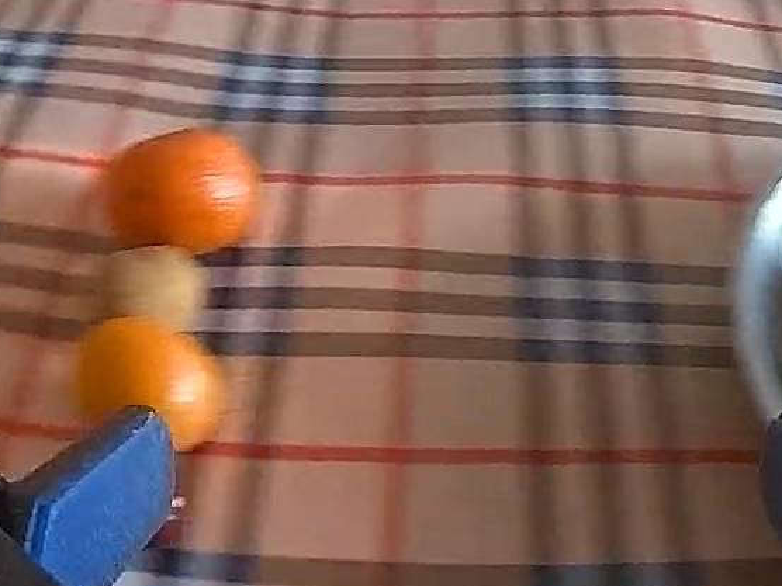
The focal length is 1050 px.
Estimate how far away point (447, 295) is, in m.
0.289
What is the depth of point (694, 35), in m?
0.394
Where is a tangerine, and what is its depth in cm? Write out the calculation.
Position in the image: (182, 190)
Edges: (104, 191), (259, 191)
Span in pixels = 259 − 104 = 155 px
True span ≈ 4.3 cm
Depth = focal length × true span / span in pixels = 1050 × 4.3 / 155 = 29.1 cm
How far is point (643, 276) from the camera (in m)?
0.300
